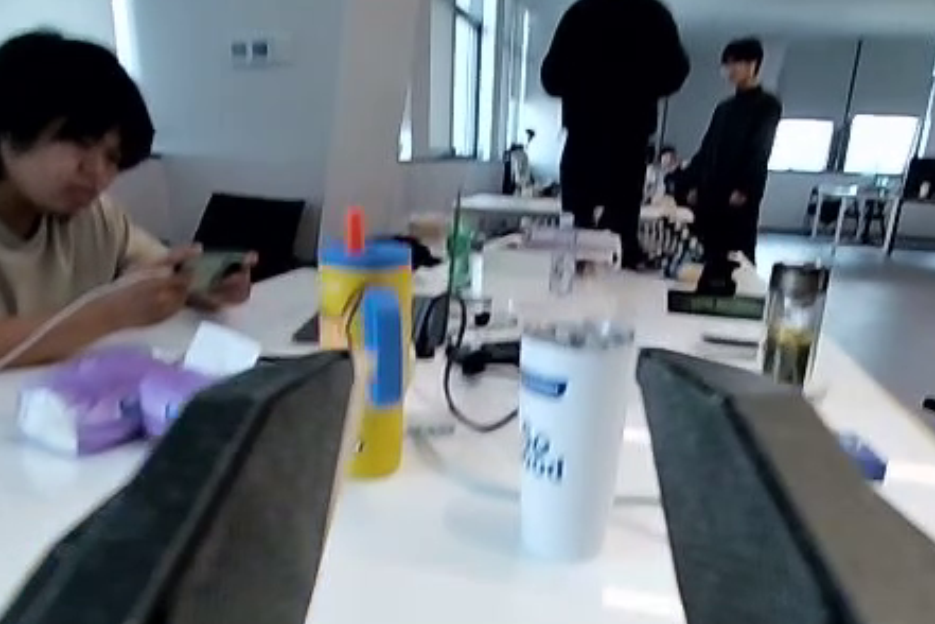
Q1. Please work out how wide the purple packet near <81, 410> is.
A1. About 12.6 centimetres across.

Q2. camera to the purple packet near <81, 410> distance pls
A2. I'd estimate 62.2 centimetres.

